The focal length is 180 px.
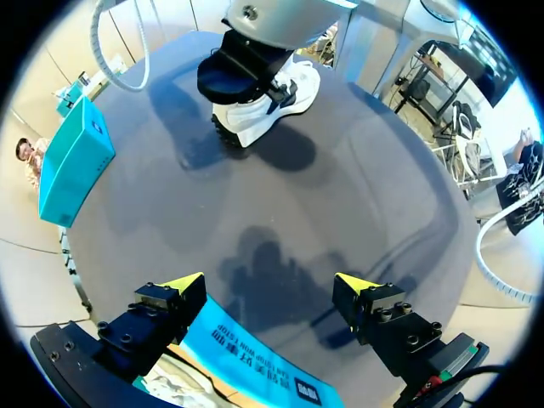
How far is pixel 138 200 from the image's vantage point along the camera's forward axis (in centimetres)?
30.8

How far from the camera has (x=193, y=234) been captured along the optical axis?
0.960 ft

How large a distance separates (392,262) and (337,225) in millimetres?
141

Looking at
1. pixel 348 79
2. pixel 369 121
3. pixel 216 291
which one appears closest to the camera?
pixel 216 291

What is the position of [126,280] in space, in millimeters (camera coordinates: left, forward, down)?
(304, 264, 153)

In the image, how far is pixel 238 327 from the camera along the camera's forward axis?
0.787 feet

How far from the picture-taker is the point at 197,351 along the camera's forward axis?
12.7cm

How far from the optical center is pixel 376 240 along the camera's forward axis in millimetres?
290

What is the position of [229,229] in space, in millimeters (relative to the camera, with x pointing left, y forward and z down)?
(70, 296, 35)

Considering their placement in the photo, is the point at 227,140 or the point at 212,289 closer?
the point at 212,289

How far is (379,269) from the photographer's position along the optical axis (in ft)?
0.91

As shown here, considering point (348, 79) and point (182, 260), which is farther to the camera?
point (348, 79)

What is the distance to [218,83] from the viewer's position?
0.518 ft

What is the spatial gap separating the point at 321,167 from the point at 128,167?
442 mm

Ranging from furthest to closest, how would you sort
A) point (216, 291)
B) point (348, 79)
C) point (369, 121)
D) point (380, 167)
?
point (348, 79)
point (369, 121)
point (380, 167)
point (216, 291)

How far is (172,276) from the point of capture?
27.2 centimetres

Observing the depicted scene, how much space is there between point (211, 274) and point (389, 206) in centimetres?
36.1

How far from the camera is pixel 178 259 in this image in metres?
0.28

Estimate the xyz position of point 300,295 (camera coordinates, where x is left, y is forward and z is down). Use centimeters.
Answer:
(-4.9, 26.8, 14.3)

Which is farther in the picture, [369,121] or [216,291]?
[369,121]

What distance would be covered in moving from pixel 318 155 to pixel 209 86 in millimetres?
240

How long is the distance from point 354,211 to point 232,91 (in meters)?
0.28

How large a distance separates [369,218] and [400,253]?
4.20 inches
